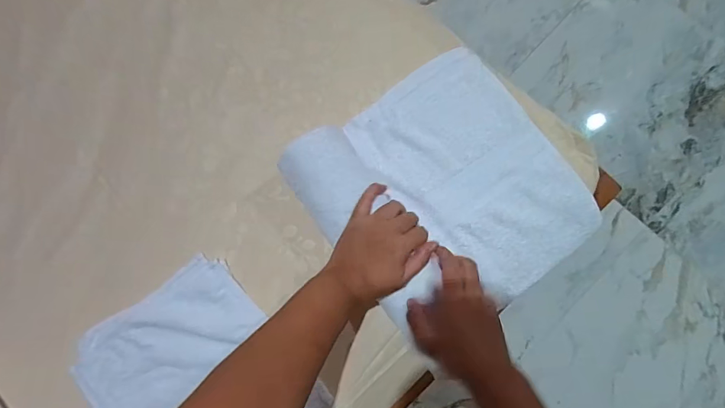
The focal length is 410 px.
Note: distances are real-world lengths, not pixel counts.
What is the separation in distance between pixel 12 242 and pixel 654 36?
1.387 metres

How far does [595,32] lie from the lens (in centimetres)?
102.5

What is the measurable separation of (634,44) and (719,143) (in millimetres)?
311

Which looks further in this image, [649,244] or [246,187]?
[649,244]

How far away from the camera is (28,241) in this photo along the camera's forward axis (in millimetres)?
601

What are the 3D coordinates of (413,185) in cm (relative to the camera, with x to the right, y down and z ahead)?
(6.5, -2.4, 52.1)

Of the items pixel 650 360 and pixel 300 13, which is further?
pixel 650 360

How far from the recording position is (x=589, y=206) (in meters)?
0.536

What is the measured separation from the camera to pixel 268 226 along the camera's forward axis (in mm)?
553

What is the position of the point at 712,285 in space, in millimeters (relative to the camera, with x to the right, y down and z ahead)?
(806, 187, 933)

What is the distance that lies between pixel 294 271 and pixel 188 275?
0.143 m

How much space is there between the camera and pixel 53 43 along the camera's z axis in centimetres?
60.8

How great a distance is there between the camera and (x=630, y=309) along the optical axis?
0.949 m

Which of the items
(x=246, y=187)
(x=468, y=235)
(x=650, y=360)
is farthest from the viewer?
(x=650, y=360)

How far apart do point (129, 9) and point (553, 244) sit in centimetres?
69.6

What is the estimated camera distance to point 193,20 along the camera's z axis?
1.949 ft

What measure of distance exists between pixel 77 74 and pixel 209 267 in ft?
1.156

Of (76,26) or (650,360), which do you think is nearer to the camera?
(76,26)

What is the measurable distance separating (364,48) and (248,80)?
0.171 meters

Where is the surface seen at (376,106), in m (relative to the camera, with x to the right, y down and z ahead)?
(0.019, -0.130, 0.537)

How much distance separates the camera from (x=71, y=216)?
0.583 m

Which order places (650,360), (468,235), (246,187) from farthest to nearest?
(650,360), (246,187), (468,235)

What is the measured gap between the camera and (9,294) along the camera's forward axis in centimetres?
59.5
